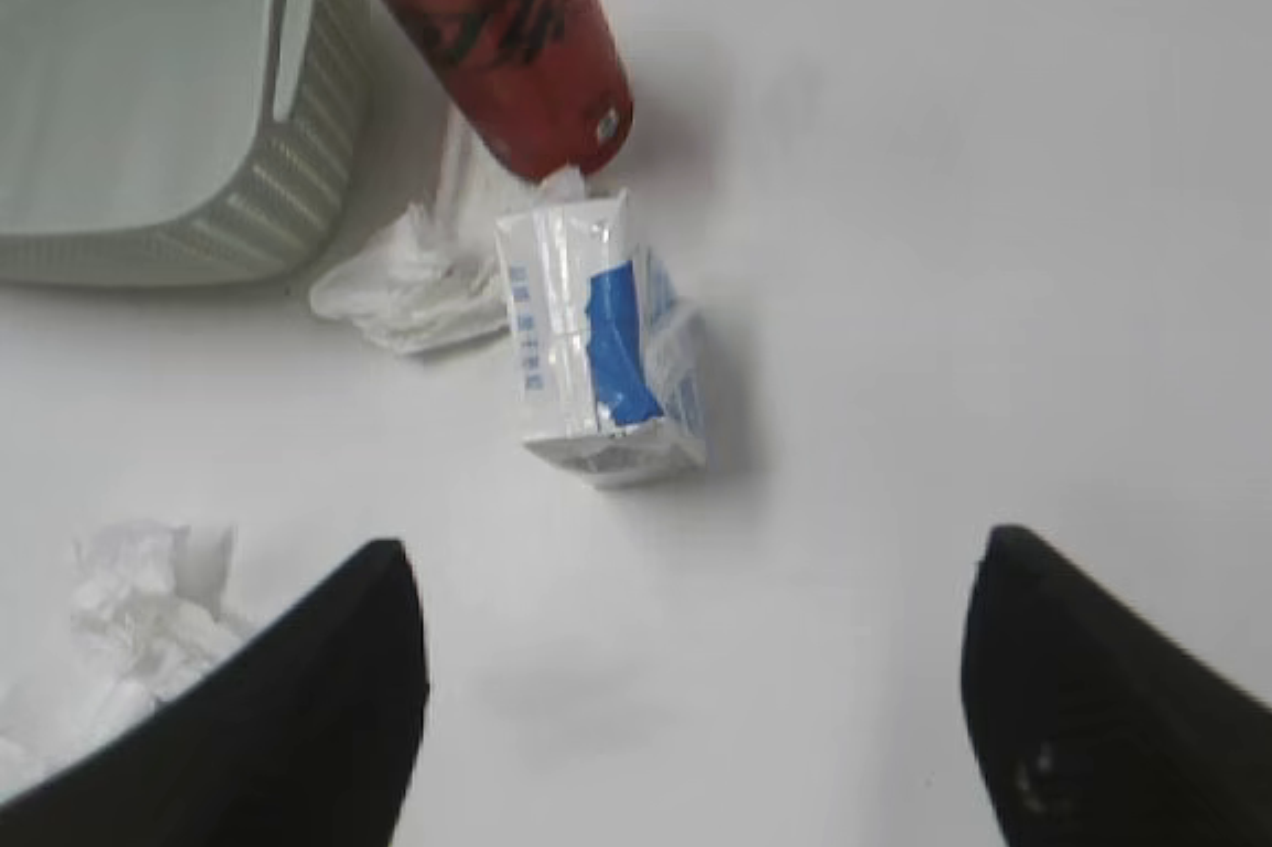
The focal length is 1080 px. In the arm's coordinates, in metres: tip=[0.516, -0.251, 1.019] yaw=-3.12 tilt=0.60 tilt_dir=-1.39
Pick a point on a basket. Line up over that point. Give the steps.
Basket: pixel (184, 67)
Where the gripper would land: (767, 595)
Gap right in the picture ≈ -0.217 m
Gap up in the picture ≈ 0.199 m
Picture right, in the arm's axes = (cos(yaw), sin(yaw)) = (cos(-3.12), sin(-3.12)) = (-1.000, -0.022)
Picture up, in the arm's axes = (-sin(yaw), cos(yaw)) = (0.022, -1.000)
Move = gap right × picture right + gap up × picture up = -0.217 × (-1.000, -0.022) + 0.199 × (0.022, -1.000) = (0.221, -0.194) m
New position = tip + move = (0.516, -0.251) + (0.221, -0.194) = (0.737, -0.445) m
Length of the move = √(0.221² + (-0.194)²) = 0.294 m
Lined up before moving (within 0.02 m)? 0.294 ≥ 0.02, so no
